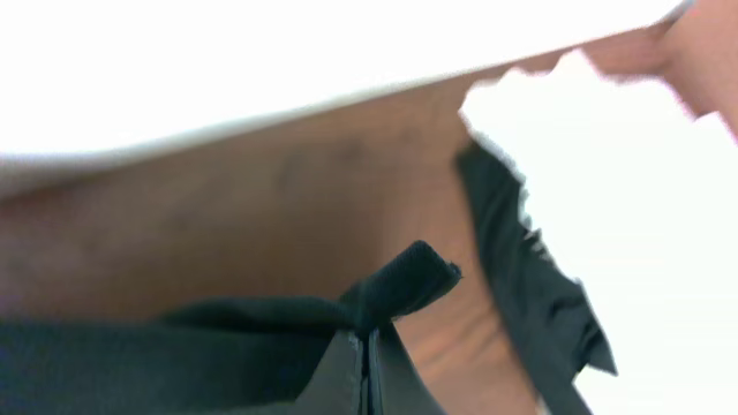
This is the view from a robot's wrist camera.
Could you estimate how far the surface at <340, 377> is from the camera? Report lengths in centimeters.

That's 6.3cm.

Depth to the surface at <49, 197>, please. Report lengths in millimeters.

It's 475mm away.

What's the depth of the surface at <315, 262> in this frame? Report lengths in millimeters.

Maybe 437mm.

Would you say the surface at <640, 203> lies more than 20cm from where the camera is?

yes

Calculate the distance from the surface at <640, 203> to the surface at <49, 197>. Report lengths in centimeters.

Close to 68.7cm.

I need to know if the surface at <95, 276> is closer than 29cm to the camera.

no

